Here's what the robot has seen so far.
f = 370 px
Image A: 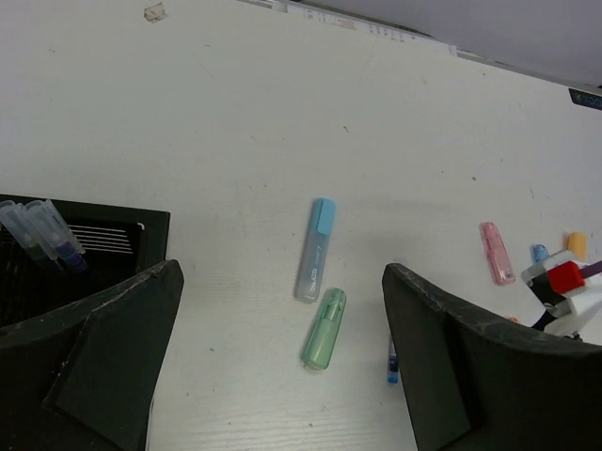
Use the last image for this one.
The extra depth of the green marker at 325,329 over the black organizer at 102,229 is 14 centimeters.
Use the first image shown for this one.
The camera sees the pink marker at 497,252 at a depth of 49 centimeters.
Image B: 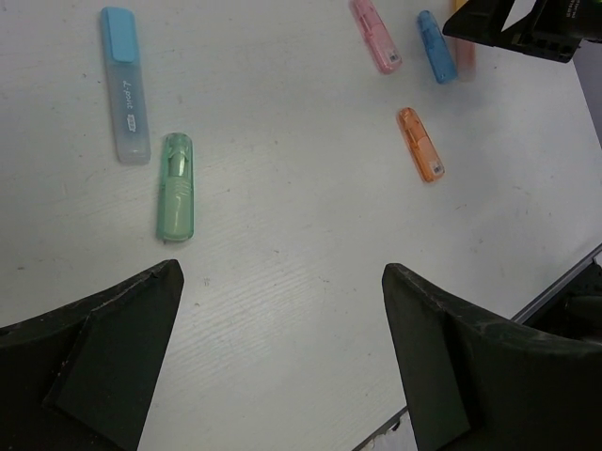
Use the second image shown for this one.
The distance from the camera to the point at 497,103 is 48 centimeters.
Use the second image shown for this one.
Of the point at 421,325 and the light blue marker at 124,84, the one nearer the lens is the point at 421,325.
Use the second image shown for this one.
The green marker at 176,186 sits 28 centimeters from the camera.
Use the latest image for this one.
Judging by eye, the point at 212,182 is 31 centimeters from the camera.
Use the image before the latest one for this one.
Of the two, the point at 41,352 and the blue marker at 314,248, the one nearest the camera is the point at 41,352.
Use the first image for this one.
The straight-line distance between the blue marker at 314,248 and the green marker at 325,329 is 9 centimeters.
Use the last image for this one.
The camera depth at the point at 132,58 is 27 centimeters.
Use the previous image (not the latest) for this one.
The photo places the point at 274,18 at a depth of 49 centimeters.
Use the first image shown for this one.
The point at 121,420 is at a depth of 10 centimeters.
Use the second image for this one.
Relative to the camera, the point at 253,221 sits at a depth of 32 centimeters.
